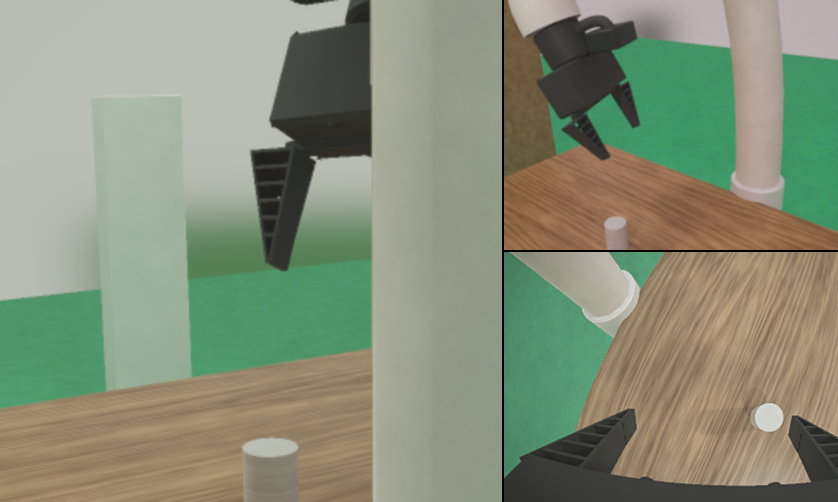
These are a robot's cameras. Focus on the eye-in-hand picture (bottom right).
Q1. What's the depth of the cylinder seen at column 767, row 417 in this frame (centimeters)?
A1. About 20.0 centimeters.

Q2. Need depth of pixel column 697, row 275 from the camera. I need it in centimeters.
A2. About 30.0 centimeters.

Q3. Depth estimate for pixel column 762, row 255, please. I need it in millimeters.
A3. About 283 millimeters.

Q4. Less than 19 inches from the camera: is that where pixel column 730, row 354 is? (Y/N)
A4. Y.

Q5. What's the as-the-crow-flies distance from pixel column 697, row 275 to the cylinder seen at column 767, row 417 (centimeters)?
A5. About 21.8 centimeters.

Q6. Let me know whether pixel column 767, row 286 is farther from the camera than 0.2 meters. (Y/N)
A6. Y.

